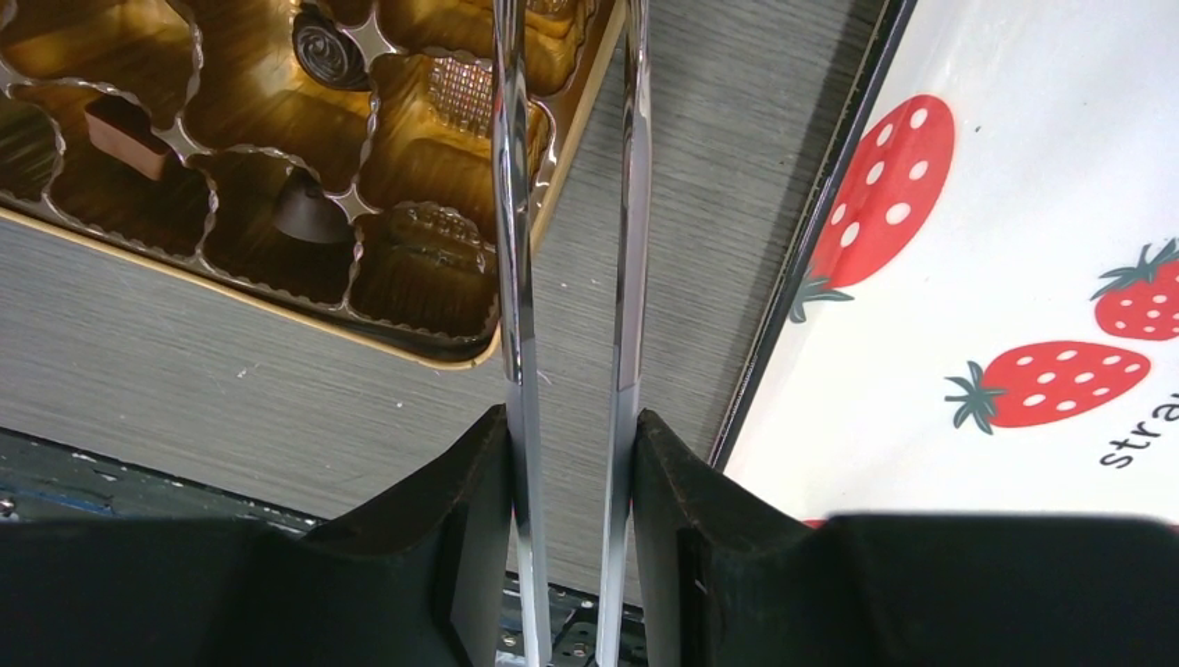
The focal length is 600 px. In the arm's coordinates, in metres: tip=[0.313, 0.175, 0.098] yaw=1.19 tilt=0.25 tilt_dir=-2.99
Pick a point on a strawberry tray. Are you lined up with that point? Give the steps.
Strawberry tray: at (960, 388)
Spot straight below the gripper: (603, 245)
Gap right in the image: about 0.143 m
Gap up in the image: about -0.053 m
Image right, in the arm's axes = (cos(yaw), sin(yaw)) = (cos(1.19), sin(1.19)) = (0.372, 0.928)
Image up, in the arm's axes = (-sin(yaw), cos(yaw)) = (-0.928, 0.372)
Move = gap right * image right + gap up * image up = 0.143 * (0.372, 0.928) + (-0.053) * (-0.928, 0.372) = (0.102, 0.113) m
Target = tip + move = (0.313, 0.175) + (0.102, 0.113) = (0.415, 0.288) m
Distance to move = sqrt(0.102^2 + 0.113^2) = 0.152 m
Lined up (within 0.02 m)? 0.152 >= 0.02, so no
